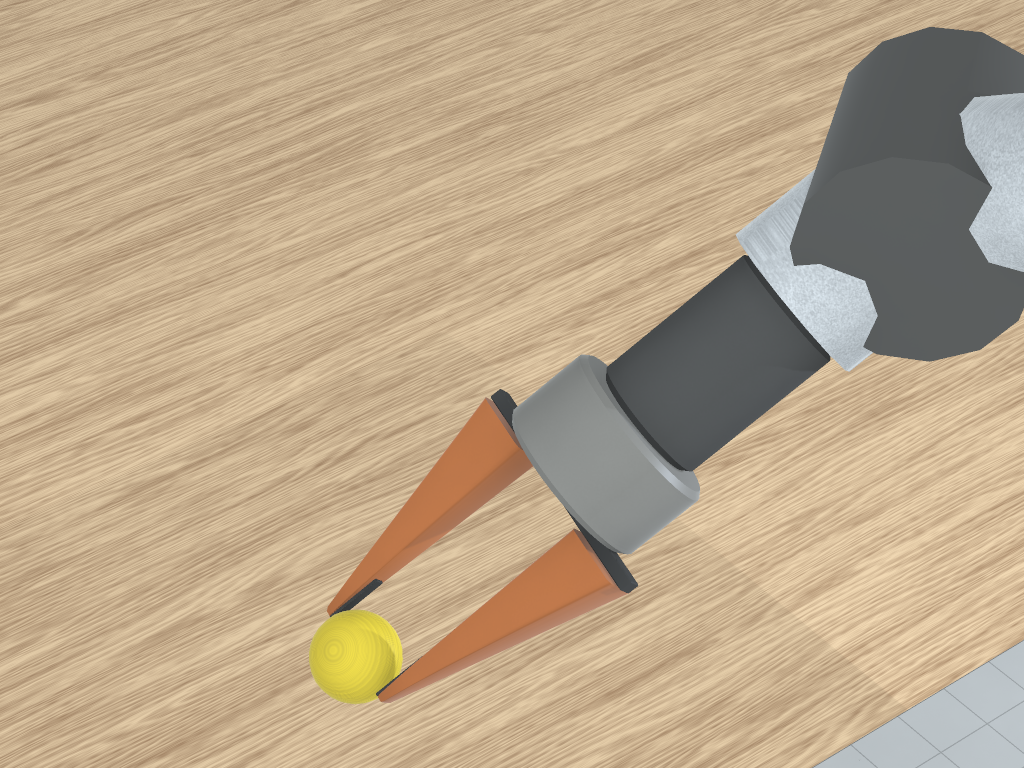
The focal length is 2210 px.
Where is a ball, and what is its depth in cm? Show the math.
Pixel: (355, 656)
Endpoints: (324, 690), (385, 620)
Size in pixels = √((385 − 324)² + (690 − 620)²) = 93 px
Actual size ≈ 3.9 cm
Depth = focal length × actual size ÷ size in pixels = 2210 × 3.9 ÷ 93 = 92.7 cm
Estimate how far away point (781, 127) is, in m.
3.42
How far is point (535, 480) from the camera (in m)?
2.78
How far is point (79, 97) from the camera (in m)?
3.60
